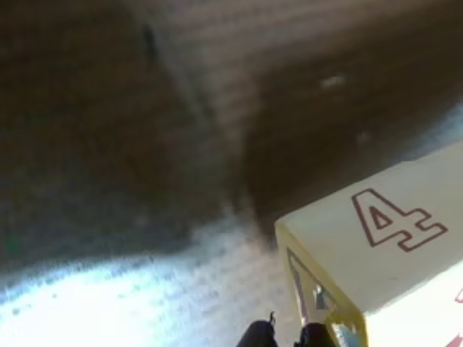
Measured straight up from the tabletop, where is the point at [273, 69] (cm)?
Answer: Relative to the tabletop, the height of the point at [273, 69] is 0.0 cm.
